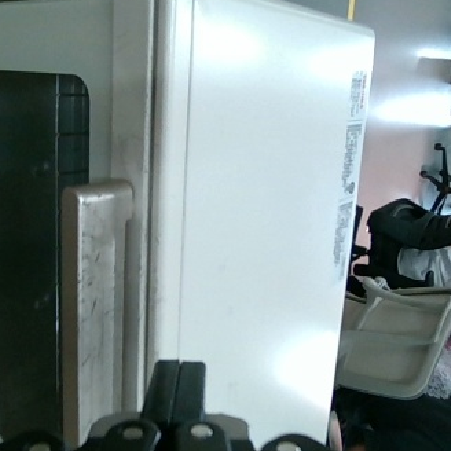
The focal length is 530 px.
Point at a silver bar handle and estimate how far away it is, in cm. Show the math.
Pixel: (94, 297)
Edges: (62, 312), (124, 313)
Size in pixels = √((124 − 62)² + (313 − 312)²) = 62 px
Physical size ≈ 2.6 cm
Distance from the camera = focal length × physical size ÷ size in pixels = 530 × 2.6 ÷ 62 = 22.2 cm
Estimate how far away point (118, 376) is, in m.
0.23
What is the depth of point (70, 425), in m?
0.21
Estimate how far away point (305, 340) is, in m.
0.34
